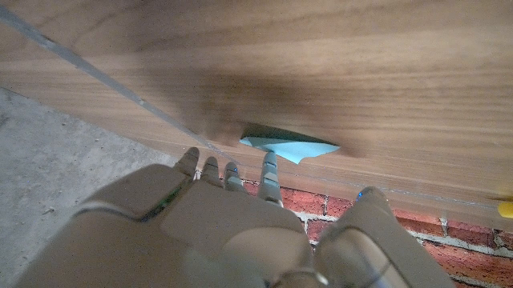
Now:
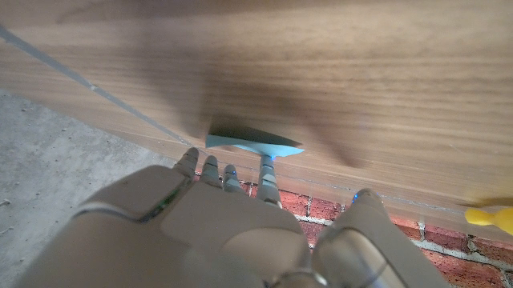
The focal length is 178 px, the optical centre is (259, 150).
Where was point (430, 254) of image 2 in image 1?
[454, 250]
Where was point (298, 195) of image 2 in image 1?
[314, 194]
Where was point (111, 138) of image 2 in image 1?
[137, 146]
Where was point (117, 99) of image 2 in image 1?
[159, 111]
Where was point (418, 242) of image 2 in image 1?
[441, 238]
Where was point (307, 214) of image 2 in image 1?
[324, 213]
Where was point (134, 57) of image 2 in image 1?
[195, 76]
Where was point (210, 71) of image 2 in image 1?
[266, 85]
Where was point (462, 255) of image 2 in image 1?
[489, 250]
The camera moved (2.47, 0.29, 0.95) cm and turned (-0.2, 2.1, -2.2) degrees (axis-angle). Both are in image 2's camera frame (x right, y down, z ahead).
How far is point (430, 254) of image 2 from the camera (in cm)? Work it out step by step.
Match in image 1: (454, 250)
Lens distortion: small, but non-square pixels can throw off triangulation
Depth by eye ≈ 43.1 cm
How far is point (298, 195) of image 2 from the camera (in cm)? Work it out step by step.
Match in image 1: (314, 194)
Lens distortion: small
With the camera's turn undone = (314, 194) rotated by (0.2, -2.1, 2.2) degrees = (305, 195)
Parallax in x = 305 - 298 = 7 px, too small to triangulate
Depth by eye ≈ 54.5 cm
